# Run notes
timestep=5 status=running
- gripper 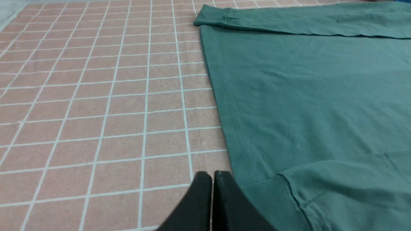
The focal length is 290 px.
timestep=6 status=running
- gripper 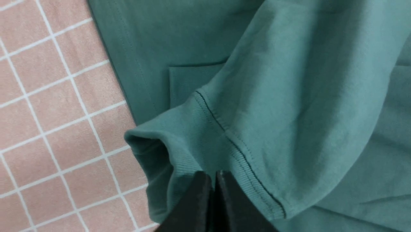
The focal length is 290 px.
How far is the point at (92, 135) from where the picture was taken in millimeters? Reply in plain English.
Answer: Roughly 269 mm from the viewpoint.
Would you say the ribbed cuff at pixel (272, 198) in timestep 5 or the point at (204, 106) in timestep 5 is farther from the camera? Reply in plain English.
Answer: The point at (204, 106) in timestep 5 is more distant.
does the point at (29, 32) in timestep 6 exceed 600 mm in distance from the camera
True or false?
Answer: false
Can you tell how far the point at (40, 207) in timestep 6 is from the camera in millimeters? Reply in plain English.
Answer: Roughly 281 mm from the viewpoint.
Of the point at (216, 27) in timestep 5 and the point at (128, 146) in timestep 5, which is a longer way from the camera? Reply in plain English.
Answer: The point at (216, 27) in timestep 5 is further.
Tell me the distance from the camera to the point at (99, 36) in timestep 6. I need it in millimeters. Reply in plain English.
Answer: Maybe 259 mm.
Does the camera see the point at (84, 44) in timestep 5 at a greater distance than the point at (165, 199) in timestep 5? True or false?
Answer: true
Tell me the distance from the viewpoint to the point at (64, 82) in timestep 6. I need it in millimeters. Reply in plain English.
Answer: 265 mm from the camera.
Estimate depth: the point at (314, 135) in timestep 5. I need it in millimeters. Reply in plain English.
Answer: Roughly 323 mm.
